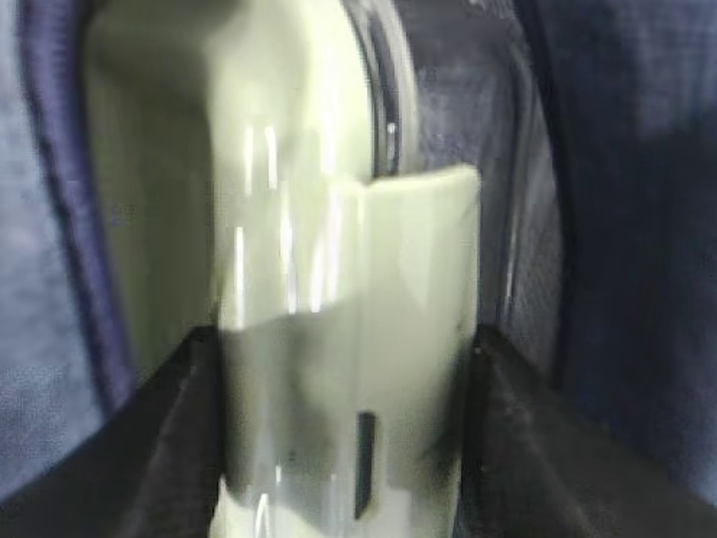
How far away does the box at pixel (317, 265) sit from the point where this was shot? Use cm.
9.3 centimetres
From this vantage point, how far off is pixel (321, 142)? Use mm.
89 millimetres
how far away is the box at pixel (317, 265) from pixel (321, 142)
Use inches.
0.6 inches
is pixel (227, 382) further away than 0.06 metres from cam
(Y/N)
Y
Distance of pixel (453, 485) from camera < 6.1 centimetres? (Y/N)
N
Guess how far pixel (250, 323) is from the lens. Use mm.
100 millimetres
